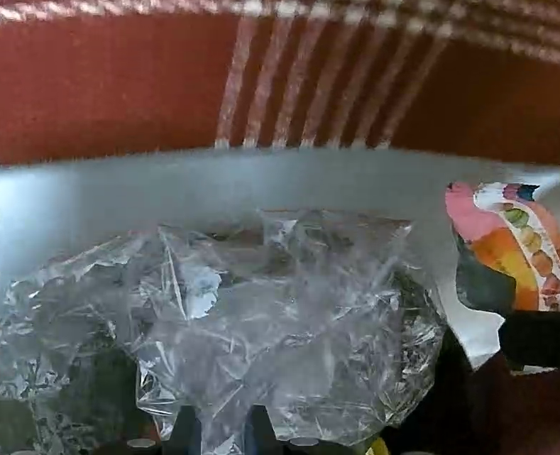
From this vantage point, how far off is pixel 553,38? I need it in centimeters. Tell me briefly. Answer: Approximately 21.1 cm.
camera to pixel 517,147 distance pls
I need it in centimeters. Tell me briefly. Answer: Depth: 27.7 cm.
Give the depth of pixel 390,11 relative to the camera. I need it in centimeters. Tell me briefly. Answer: 19.6 cm from the camera.
